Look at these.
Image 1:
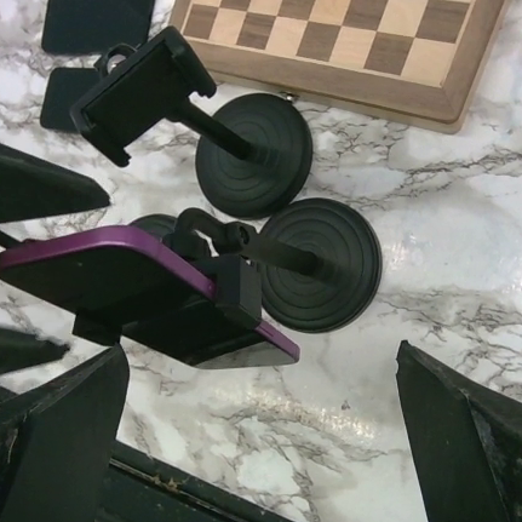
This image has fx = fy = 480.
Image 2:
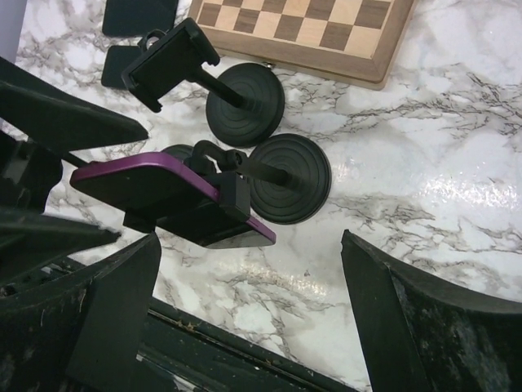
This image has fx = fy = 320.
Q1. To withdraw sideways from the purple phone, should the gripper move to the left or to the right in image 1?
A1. right

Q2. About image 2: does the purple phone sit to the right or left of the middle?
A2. left

